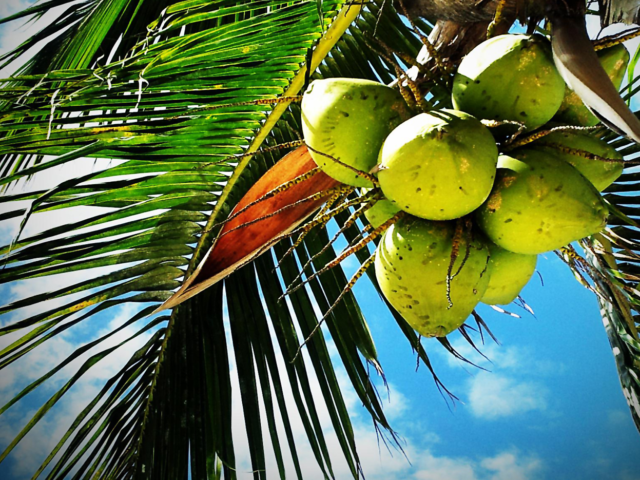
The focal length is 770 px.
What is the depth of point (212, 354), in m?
1.728
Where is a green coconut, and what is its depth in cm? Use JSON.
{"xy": [540, 204], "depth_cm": 109.7}
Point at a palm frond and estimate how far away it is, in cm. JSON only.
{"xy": [158, 197], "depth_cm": 171.8}
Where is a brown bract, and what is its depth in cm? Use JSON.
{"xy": [260, 221], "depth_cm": 143.6}
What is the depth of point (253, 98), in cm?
172.3
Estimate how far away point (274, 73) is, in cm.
174.0
